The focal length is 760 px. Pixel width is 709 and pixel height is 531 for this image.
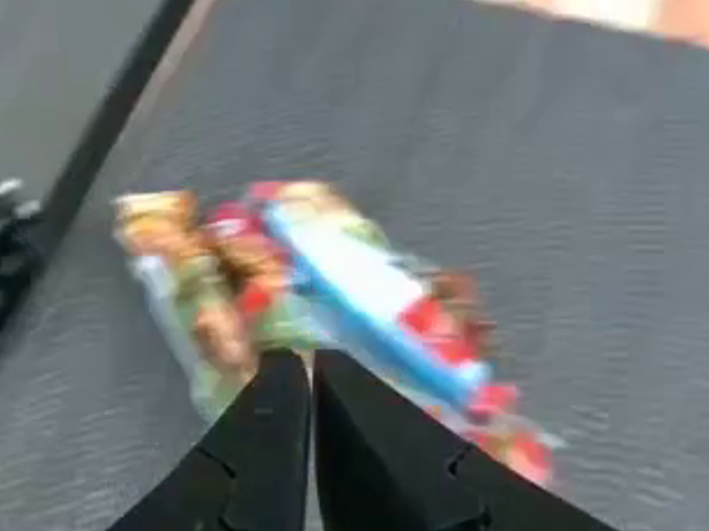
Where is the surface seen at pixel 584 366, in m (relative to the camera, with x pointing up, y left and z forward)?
(-0.041, -0.091, 0.321)

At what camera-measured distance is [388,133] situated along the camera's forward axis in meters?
0.373

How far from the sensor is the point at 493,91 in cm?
38.7

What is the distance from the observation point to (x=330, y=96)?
384 mm

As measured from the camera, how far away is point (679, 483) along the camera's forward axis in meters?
0.300

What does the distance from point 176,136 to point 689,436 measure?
0.259 meters

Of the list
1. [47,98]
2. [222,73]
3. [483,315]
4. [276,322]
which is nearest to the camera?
[276,322]

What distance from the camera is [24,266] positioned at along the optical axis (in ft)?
1.016

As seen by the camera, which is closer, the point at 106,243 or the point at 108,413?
the point at 108,413

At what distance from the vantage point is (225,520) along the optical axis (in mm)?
61

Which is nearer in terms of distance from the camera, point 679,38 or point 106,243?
point 106,243

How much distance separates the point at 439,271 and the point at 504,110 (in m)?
0.111

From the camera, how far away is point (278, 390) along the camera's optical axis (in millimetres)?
89

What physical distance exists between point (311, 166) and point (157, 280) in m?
0.096

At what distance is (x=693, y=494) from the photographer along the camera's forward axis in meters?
0.298

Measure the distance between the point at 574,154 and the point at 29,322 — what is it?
261mm

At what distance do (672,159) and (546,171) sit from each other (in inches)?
2.26

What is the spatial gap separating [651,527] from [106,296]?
235mm

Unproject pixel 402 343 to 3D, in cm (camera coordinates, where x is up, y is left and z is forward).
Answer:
(-2.9, -1.7, 28.6)

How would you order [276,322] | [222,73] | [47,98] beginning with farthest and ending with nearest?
[47,98] → [222,73] → [276,322]

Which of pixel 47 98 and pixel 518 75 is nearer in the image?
pixel 518 75

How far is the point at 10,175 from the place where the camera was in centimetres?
133.1

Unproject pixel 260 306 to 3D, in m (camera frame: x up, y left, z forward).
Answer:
(-0.016, 0.039, 0.306)
